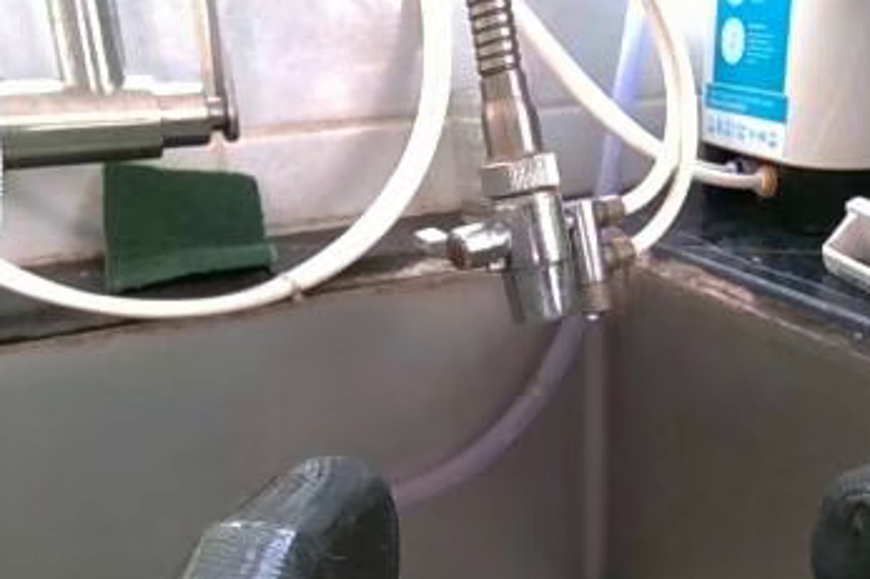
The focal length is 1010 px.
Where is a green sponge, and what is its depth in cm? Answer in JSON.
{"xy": [176, 224], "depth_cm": 40.3}
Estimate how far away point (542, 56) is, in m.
0.396
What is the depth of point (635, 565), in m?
0.485
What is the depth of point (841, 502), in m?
0.101
